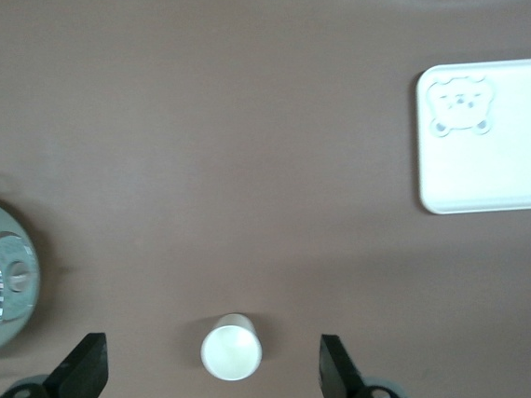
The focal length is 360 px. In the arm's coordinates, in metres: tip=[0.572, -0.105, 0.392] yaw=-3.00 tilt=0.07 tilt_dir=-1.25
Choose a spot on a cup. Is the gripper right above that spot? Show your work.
Cup: pixel (231, 349)
Going straight down, the gripper lands at: (233, 252)
Offset right in the image ~ -0.003 m
Offset up in the image ~ -0.119 m
Image right, in the arm's axes = (cos(yaw), sin(yaw)) = (cos(-3.00), sin(-3.00)) = (-0.990, -0.141)
Image up, in the arm's axes = (-sin(yaw), cos(yaw)) = (0.141, -0.990)
Move = offset right * image right + offset up * image up = -0.003 * (-0.990, -0.141) + (-0.119) * (0.141, -0.990) = (-0.014, 0.118) m
Goal = tip + move = (0.572, -0.105) + (-0.014, 0.118) = (0.558, 0.013) m
Distance to move = sqrt((-0.014)**2 + 0.118**2) = 0.119 m
Lined up (within 0.02 m)? 0.119 >= 0.02, so no
